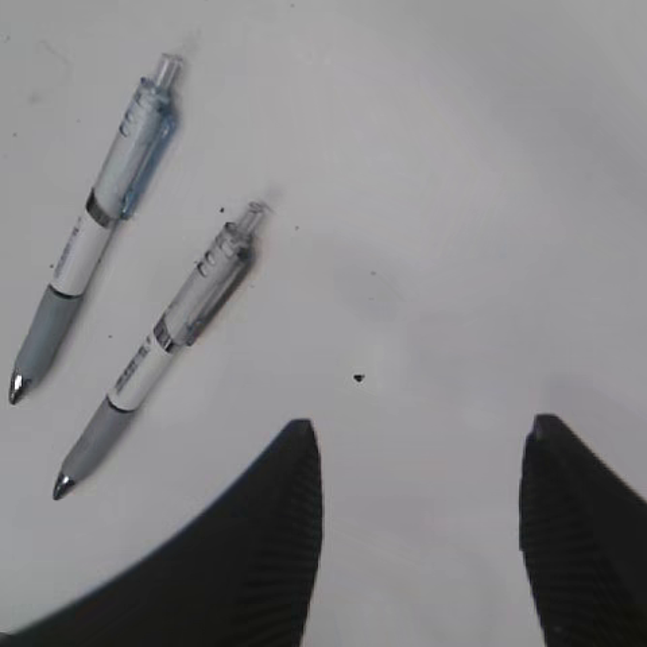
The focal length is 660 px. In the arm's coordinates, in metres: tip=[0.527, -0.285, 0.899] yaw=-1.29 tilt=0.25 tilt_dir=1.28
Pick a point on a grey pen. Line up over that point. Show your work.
Grey pen: pixel (146, 128)
Where the gripper would land: (478, 281)
Error right in the image ≈ -0.116 m
Error up in the image ≈ 0.049 m
Image right, in the arm's axes = (cos(yaw), sin(yaw)) = (cos(-1.29), sin(-1.29)) = (0.277, -0.961)
Image up, in the arm's axes = (-sin(yaw), cos(yaw)) = (0.961, 0.277)
Move = error right · image right + error up · image up = -0.116 · (0.277, -0.961) + 0.049 · (0.961, 0.277) = (0.015, 0.125) m
Goal = tip + move = (0.527, -0.285) + (0.015, 0.125) = (0.542, -0.160) m
Distance to move = √(0.015² + 0.125²) = 0.126 m
Already lined up (within 0.02 m)? 0.126 ≥ 0.02, so no
